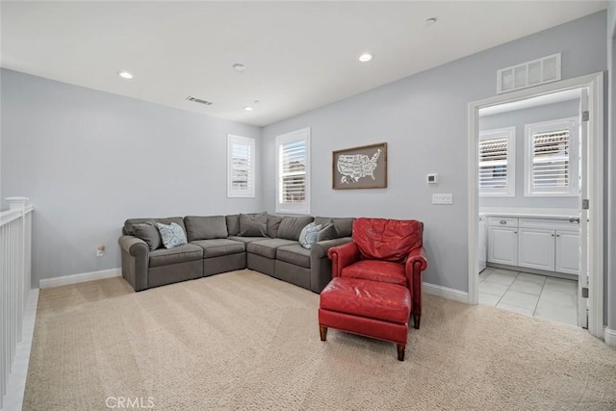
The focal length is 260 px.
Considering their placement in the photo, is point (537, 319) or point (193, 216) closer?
point (537, 319)

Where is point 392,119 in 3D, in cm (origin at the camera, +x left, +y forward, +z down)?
(-118, 372, -120)

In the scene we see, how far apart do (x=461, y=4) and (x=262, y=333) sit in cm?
331

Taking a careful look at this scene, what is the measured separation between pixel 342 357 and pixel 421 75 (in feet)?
11.1

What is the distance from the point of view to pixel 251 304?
3016mm

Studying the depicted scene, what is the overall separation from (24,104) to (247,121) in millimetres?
3254

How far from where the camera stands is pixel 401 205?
11.9 ft

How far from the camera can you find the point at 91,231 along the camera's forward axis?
3.90m

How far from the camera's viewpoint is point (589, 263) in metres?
2.38

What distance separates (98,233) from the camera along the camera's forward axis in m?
3.96

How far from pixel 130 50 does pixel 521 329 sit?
15.9 ft

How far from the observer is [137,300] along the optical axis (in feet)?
10.2

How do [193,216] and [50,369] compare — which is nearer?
[50,369]

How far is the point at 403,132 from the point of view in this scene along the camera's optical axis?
11.8 feet

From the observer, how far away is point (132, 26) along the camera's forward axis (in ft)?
8.16

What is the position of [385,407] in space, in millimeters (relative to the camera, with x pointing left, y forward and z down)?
(-447, 1525, 1165)

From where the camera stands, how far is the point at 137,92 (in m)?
4.02

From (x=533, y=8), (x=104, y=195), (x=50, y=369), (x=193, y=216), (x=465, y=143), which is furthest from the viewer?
(x=193, y=216)

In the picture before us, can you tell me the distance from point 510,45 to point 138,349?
4512 mm

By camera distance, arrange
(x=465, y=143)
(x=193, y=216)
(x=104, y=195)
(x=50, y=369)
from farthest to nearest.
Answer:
1. (x=193, y=216)
2. (x=104, y=195)
3. (x=465, y=143)
4. (x=50, y=369)

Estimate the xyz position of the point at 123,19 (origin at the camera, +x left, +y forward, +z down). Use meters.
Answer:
(1.67, 2.40, -1.68)

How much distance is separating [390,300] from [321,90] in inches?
125

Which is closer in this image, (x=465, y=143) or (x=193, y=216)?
(x=465, y=143)
